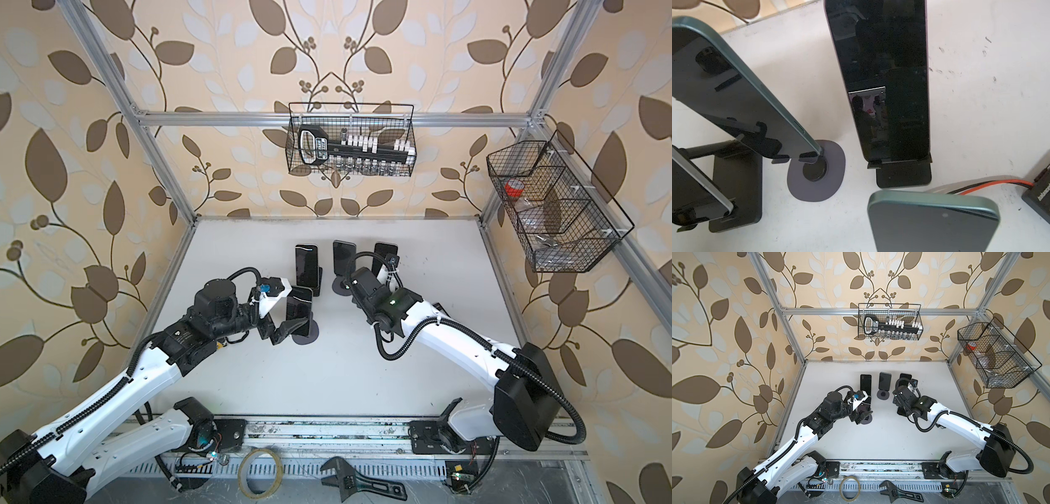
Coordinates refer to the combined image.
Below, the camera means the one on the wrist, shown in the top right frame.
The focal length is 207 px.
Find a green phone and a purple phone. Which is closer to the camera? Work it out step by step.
Green phone: at (930, 242), depth ≈ 12.8 cm
Purple phone: at (879, 69), depth ≈ 16.6 cm
Compare the depths: 12.8 < 16.6
Closer: green phone
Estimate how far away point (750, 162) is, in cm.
29.8
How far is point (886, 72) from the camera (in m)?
0.17
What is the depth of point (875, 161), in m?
0.22
